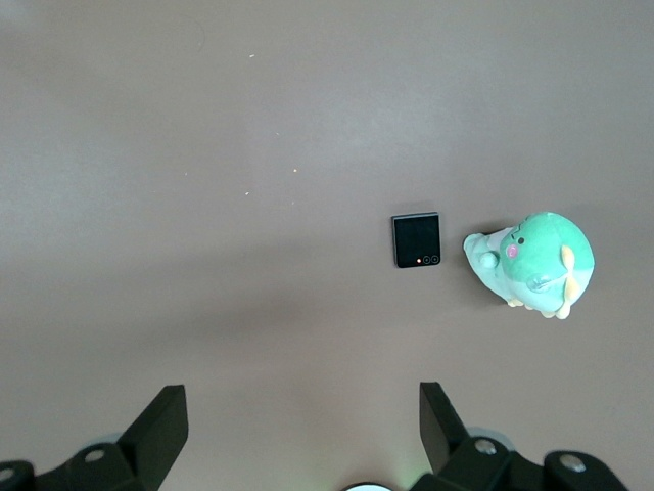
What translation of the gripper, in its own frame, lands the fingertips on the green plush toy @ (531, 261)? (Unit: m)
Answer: Right: 0.256 meters, up: 0.007 meters, forward: 0.308 meters
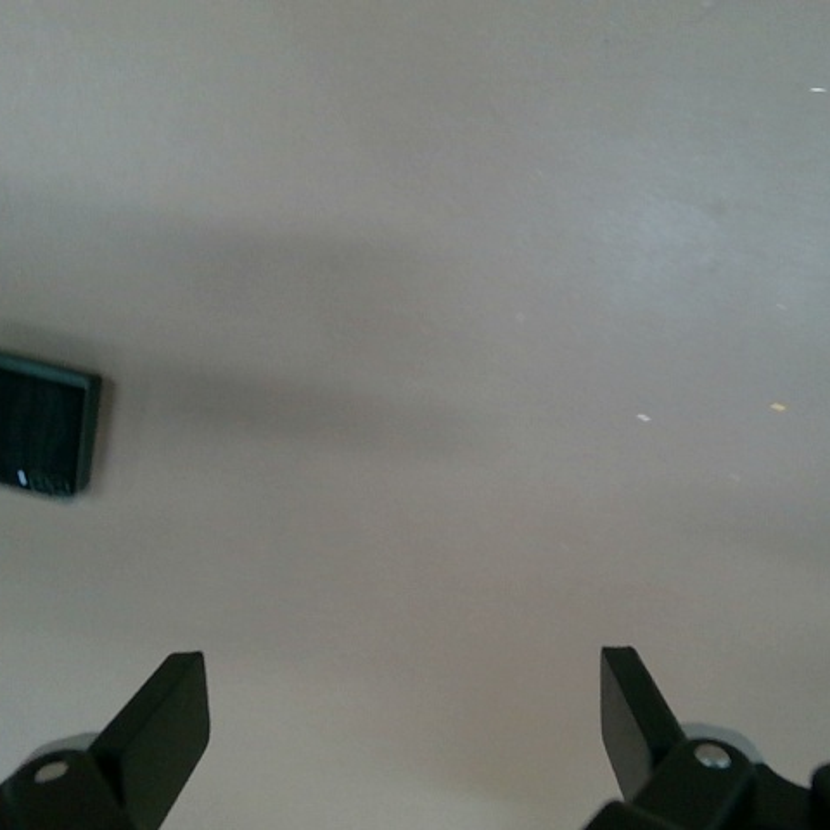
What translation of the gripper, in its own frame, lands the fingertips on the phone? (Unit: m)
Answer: Left: 0.236 meters, up: 0.028 meters, forward: 0.243 meters
